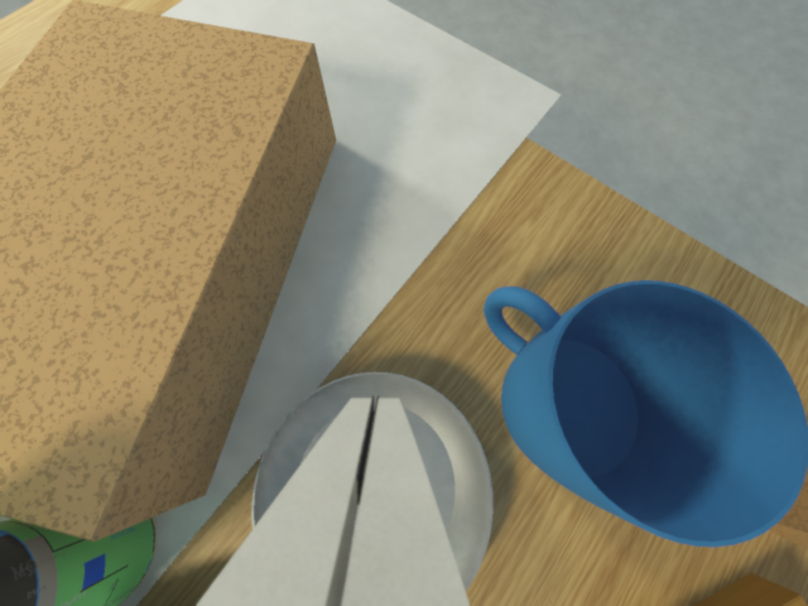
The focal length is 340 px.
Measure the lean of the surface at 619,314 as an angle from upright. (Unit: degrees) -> 3
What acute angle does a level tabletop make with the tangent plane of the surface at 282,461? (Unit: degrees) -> 47
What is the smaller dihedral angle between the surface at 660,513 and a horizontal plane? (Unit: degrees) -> 88
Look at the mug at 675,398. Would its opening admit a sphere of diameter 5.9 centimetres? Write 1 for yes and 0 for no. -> 1
